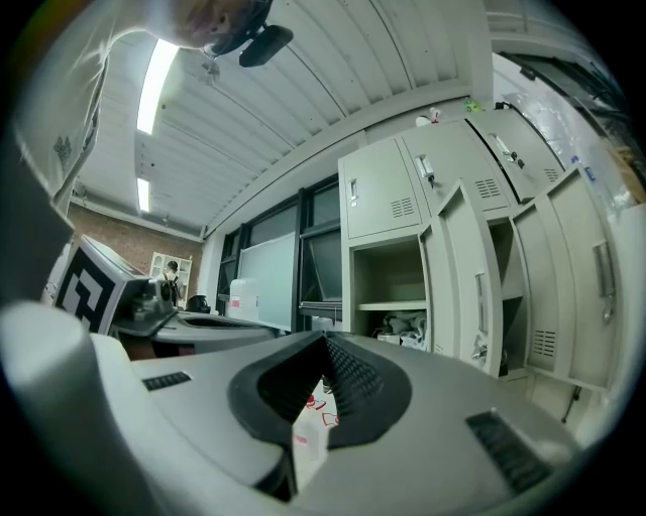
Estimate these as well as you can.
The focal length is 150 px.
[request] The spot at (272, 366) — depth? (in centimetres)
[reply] 6.2
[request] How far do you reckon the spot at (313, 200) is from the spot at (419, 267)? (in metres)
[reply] 1.583
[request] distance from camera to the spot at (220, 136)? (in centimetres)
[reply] 128.6
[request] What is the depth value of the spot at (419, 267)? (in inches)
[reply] 28.5
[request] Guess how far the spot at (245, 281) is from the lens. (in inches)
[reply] 50.1
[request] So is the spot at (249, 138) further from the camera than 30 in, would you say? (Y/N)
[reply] Y.
